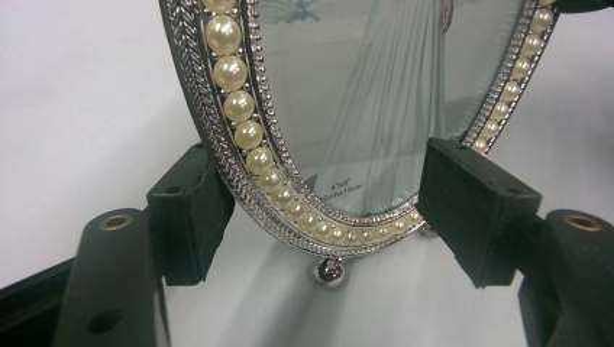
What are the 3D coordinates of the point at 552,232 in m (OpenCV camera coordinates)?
(0.051, 0.012, 0.065)

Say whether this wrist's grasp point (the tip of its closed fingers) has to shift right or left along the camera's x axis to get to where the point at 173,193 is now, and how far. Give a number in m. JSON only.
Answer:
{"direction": "left", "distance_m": 0.035}

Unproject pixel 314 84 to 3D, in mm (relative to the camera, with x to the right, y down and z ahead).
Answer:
(2, -25, 87)

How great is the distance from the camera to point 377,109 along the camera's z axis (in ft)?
0.330

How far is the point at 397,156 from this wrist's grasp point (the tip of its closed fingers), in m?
0.027

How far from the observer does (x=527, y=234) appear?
0.071 metres

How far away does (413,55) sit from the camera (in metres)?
0.100

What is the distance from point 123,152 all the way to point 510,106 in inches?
7.12

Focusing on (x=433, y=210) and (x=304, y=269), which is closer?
(x=433, y=210)

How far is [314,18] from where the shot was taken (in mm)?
80

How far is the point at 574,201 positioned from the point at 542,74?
13.2 centimetres

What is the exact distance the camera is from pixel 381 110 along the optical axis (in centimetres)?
10.1

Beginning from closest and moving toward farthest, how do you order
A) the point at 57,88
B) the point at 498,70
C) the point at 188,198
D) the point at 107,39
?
the point at 188,198
the point at 498,70
the point at 57,88
the point at 107,39

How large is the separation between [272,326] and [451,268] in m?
0.083

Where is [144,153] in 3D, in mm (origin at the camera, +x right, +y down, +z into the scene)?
(-81, -10, 156)

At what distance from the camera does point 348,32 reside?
0.085m

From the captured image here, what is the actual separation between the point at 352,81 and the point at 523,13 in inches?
3.06

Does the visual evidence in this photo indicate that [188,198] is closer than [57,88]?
Yes

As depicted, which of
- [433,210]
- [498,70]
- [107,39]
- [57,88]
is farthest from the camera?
[107,39]

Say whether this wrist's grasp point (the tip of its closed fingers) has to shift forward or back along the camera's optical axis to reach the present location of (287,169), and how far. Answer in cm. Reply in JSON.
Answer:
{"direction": "back", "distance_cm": 2.4}

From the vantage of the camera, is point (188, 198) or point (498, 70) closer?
point (188, 198)

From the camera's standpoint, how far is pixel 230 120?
73 millimetres

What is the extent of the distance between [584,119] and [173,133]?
276 millimetres

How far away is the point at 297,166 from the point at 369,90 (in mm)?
33

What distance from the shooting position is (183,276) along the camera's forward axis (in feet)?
0.238

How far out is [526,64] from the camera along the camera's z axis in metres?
0.127

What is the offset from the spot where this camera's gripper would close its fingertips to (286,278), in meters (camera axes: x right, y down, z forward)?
(-0.013, 0.048, 0.022)
